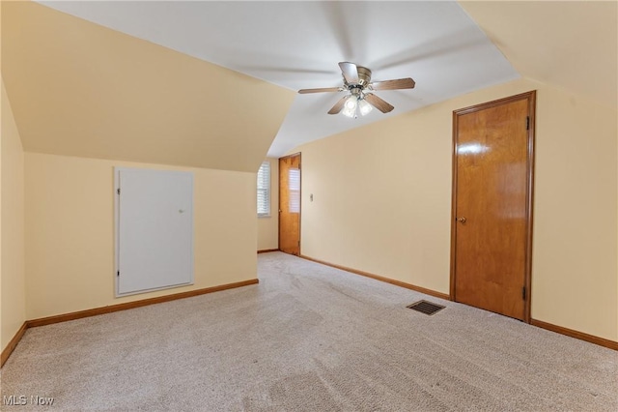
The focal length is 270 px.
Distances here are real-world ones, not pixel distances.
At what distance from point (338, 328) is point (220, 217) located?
2.01m

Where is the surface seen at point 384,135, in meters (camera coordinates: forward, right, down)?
(3.77, 1.07, -0.99)

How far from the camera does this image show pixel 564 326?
228 centimetres

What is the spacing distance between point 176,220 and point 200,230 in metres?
0.31

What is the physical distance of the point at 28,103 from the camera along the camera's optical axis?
206 centimetres

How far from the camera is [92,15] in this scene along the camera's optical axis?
171 centimetres

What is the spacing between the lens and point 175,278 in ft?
10.1

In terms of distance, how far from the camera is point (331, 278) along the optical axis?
3920mm

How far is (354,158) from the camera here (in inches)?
167

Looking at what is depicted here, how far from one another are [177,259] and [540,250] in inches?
145

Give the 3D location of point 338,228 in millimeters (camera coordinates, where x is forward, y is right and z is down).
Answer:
(4547, 502, 387)

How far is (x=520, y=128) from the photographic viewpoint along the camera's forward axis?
8.28 ft

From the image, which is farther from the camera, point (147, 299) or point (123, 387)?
point (147, 299)

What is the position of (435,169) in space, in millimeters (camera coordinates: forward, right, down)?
(3191, 1508, -433)

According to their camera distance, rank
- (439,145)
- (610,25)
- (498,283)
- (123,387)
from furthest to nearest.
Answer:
(439,145)
(498,283)
(123,387)
(610,25)

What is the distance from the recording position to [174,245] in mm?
3066

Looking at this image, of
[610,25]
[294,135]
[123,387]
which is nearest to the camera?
[610,25]

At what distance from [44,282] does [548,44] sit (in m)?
4.26

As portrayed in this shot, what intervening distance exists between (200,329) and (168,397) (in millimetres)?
830

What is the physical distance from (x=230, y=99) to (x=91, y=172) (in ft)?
5.00

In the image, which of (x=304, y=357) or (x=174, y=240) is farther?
(x=174, y=240)

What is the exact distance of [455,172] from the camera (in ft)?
9.82
